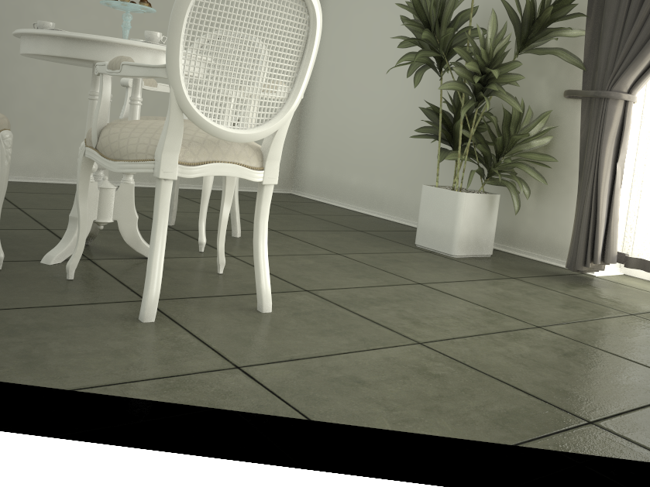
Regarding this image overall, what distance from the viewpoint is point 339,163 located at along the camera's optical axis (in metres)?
5.45

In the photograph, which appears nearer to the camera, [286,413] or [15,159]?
[286,413]

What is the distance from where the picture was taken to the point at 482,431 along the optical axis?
1520 millimetres

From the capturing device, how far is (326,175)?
5.59m

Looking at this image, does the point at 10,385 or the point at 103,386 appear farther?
the point at 10,385

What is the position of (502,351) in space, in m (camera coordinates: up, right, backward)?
(-0.33, 0.54, -2.11)

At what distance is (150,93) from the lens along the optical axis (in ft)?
16.7

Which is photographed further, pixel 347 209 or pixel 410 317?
pixel 347 209

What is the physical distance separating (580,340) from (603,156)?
4.06 ft

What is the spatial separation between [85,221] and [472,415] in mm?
1432

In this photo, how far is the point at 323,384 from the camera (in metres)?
1.69

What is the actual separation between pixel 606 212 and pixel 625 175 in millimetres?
348

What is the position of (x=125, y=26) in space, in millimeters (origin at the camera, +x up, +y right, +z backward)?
(837, -773, -2602)

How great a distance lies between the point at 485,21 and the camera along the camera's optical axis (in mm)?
4194

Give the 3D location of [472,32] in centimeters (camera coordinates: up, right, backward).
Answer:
(125, 87, -393)

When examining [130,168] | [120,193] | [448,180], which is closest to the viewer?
[130,168]

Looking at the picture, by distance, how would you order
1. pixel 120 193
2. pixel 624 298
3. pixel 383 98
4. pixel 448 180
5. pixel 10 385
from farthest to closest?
pixel 383 98
pixel 448 180
pixel 624 298
pixel 120 193
pixel 10 385

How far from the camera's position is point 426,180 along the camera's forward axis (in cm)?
465

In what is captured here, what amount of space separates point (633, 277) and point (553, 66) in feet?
4.12

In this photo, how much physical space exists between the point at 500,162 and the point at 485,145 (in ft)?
0.78

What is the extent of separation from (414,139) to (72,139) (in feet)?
7.93

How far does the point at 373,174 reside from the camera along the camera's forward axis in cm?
511

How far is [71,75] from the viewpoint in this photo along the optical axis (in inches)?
187
